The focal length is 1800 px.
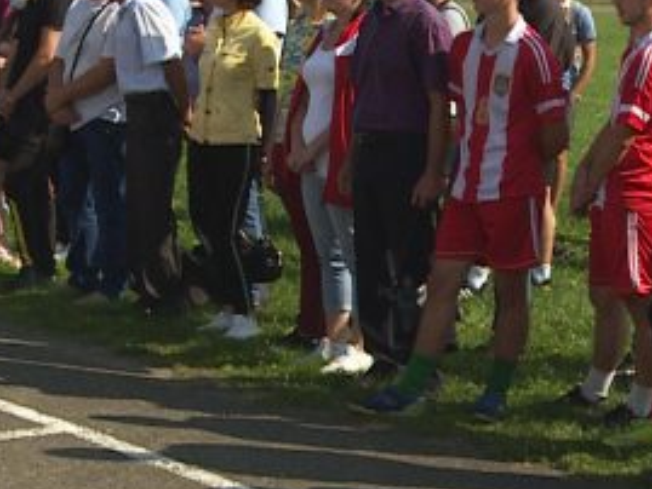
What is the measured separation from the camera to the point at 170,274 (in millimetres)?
9518

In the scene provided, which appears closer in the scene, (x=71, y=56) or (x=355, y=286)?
(x=355, y=286)

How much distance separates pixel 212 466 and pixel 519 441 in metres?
1.27

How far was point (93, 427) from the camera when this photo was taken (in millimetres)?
7224

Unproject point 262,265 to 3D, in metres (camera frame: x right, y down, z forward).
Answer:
(-0.33, 0.11, 9.30)

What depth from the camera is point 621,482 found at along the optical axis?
261 inches

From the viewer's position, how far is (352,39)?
332 inches

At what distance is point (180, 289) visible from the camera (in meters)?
9.58

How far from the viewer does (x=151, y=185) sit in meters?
9.48

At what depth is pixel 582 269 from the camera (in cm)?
1097

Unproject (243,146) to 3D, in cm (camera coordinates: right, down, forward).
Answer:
(-42, -50, 917)

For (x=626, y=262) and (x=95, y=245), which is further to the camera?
(x=95, y=245)

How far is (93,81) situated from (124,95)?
299mm

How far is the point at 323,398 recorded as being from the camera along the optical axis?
7857 mm

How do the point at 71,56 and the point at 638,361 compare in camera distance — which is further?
the point at 71,56

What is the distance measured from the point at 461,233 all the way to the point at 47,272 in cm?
382

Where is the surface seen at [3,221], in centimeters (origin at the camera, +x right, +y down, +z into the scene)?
(-212, -15, 1183)

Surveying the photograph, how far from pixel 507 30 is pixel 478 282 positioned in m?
3.28

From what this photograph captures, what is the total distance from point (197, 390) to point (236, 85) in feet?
5.95

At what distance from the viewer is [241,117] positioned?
9102 mm

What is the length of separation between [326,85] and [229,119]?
767 millimetres
